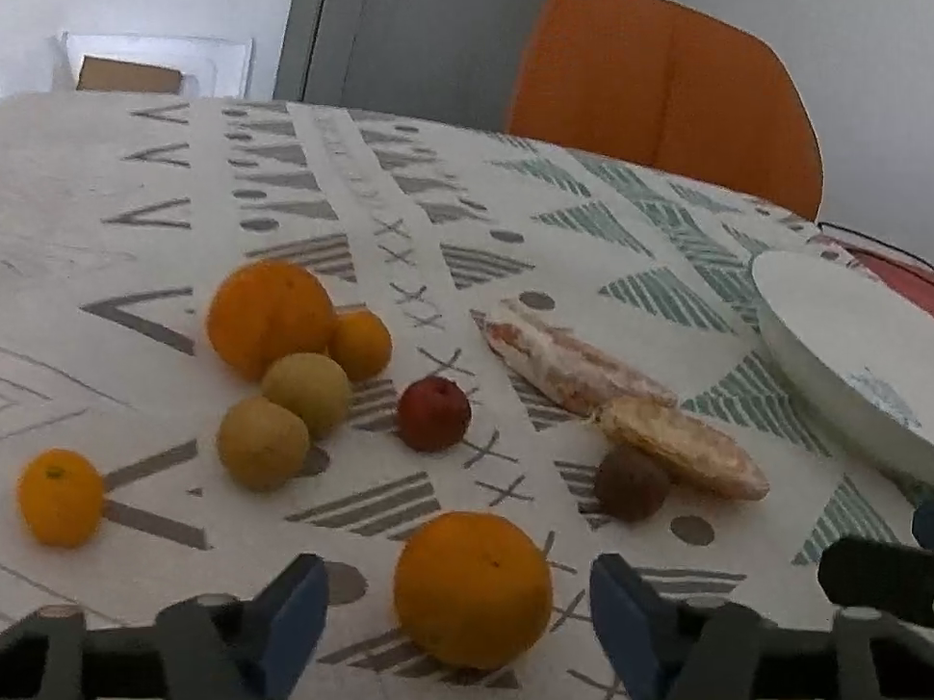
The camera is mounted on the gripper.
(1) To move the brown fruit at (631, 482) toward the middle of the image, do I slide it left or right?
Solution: left
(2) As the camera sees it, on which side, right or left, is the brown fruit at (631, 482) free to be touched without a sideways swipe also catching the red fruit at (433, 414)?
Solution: right
